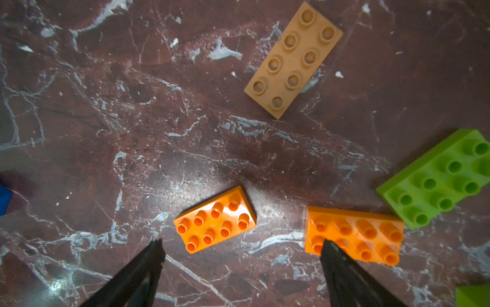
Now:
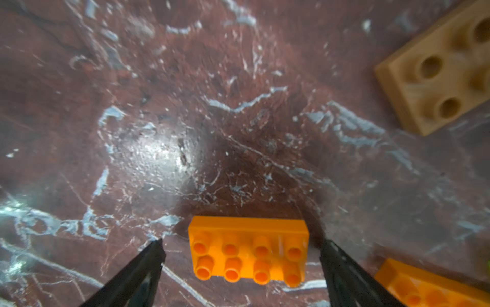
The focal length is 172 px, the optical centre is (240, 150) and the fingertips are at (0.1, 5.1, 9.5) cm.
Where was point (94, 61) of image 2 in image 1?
[107, 130]
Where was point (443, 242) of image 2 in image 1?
[337, 184]
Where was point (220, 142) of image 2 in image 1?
[179, 155]
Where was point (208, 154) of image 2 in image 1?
[175, 165]
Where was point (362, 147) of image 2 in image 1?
[257, 135]
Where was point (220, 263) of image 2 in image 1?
[199, 236]
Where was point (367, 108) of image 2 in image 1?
[252, 113]
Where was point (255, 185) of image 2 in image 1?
[207, 177]
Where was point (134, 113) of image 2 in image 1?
[131, 152]
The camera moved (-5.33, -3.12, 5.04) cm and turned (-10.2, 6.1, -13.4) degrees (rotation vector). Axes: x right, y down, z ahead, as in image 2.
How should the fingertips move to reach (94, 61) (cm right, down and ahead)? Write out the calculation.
Match in image 1: (107, 130)
Lens distortion: small
Corrected for the turn = (107, 130) rotated by (10.2, -6.1, 13.4) degrees = (80, 56)
Shift in x = 80 - 94 = -14 px
Pixels from centre = 80 - 240 = -160 px
Depth = (focal length * move right - pixels from centre * move ahead) / shift = (172 * (-5.33) - (-160) * 5.04) / (-14) = (-916.76 - (-806.4)) / (-14) = -110.36 / (-14) = 7.9 cm
Right of the camera: about -6.8 cm
Down from the camera: about -3.8 cm
Offset = (right, down, depth) - fingertips = (-6.8, -3.8, 7.9) - (0.1, 5.1, 9.5) = (-6.9, -8.9, -1.6) cm
Between the fingers? no
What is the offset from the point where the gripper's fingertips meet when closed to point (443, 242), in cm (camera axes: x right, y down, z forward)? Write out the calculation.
Match in image 1: (337, 184)
Lens distortion: small
Corrected for the turn = (337, 184) rotated by (10.2, -6.1, 13.4) degrees = (306, 170)
Shift in x = 306 - 443 = -137 px
Pixels from centre = 306 - 240 = 66 px
Depth = (focal length * move right - pixels from centre * move ahead) / shift = (172 * (-5.33) - 66 * 5.04) / (-137) = (-916.76 - 332.64) / (-137) = -1249.4 / (-137) = 9.1 cm
Right of the camera: about 10.7 cm
Down from the camera: about 4.6 cm
Offset = (right, down, depth) - fingertips = (10.7, 4.6, 9.1) - (0.1, 5.1, 9.5) = (10.6, -0.5, -0.4) cm
Between the fingers? no
